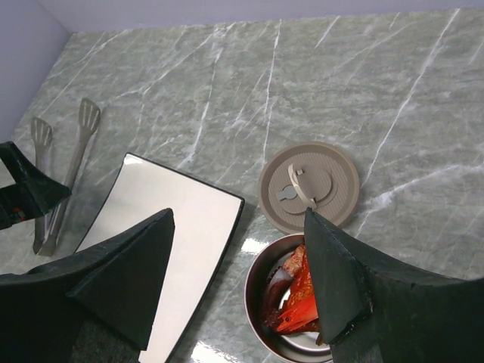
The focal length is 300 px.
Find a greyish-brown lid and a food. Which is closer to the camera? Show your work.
Greyish-brown lid: at (310, 174), depth: about 34.3 cm
Food: at (296, 317), depth: about 24.6 cm
Compare the depths: 24.6 < 34.3
Closer: food
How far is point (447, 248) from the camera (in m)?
0.28
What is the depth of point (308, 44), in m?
0.44
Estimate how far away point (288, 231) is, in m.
0.32
